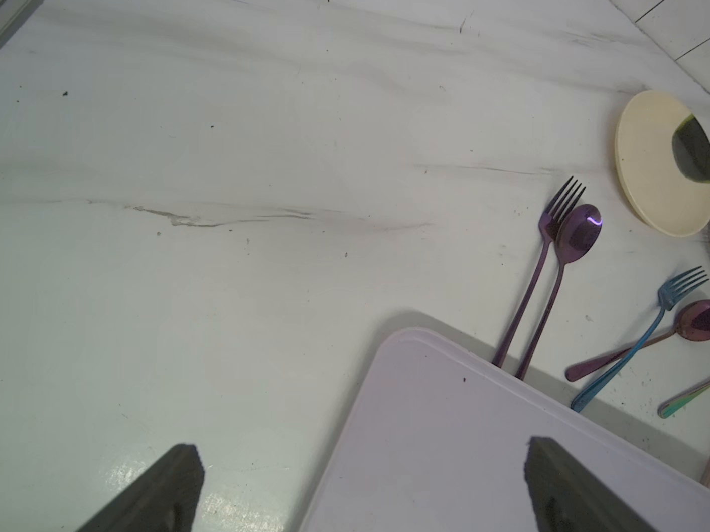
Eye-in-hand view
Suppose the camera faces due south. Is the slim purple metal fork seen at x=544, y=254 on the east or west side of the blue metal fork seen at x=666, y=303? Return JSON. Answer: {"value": "east"}
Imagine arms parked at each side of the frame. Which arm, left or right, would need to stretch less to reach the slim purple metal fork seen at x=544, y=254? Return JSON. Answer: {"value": "right"}
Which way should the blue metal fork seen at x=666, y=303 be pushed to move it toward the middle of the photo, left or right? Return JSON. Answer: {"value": "left"}
